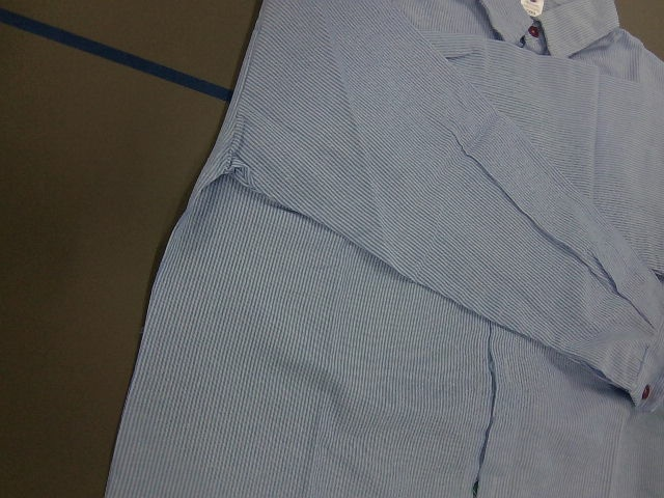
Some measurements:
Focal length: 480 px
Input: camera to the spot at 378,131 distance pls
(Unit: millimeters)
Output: 395 mm
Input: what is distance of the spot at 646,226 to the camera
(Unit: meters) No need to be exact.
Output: 0.46 m
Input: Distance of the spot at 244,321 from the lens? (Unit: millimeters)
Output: 338 mm
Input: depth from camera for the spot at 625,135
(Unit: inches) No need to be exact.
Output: 19 in
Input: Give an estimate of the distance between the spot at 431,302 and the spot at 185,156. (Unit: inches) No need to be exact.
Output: 9 in
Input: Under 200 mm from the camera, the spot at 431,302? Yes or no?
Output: no
